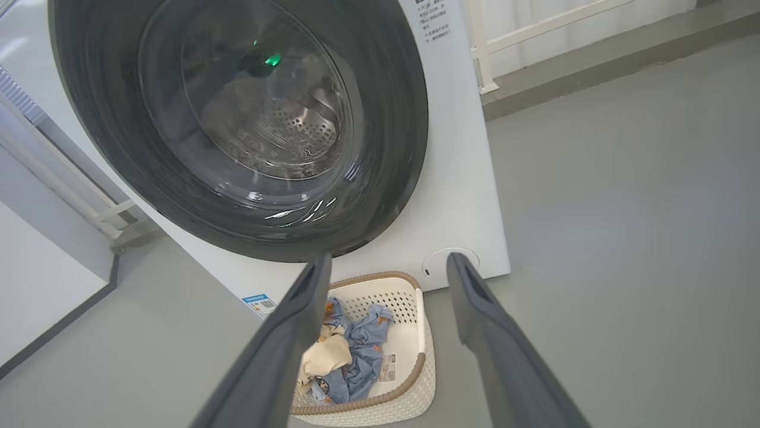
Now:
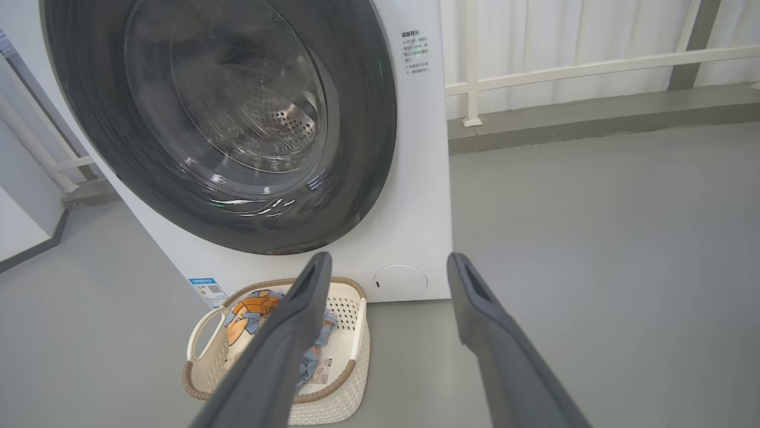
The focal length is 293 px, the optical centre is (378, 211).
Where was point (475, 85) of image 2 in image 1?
[484, 48]
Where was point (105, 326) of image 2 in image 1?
[174, 356]
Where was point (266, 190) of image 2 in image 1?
[303, 197]
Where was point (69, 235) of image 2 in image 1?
[123, 278]
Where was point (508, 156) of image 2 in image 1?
[534, 115]
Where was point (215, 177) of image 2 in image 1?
[251, 195]
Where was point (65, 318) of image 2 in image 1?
[136, 355]
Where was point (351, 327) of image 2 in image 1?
[408, 319]
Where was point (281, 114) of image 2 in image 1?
[297, 121]
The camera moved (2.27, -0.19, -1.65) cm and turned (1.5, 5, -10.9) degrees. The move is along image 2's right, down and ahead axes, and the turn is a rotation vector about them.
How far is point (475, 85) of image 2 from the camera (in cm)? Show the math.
Same point in image 1: (484, 48)
Lens distortion: small
Without the rotation = (484, 48) rotated by (-1.5, -5, 10.9) degrees = (481, 82)
Shift in x = 481 - 475 = 6 px, too small to triangulate
Depth by eye ≈ 107.5 cm
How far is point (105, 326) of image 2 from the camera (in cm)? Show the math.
Same point in image 1: (174, 356)
Lens distortion: too large to triangulate
Depth by eye ≈ 72.4 cm
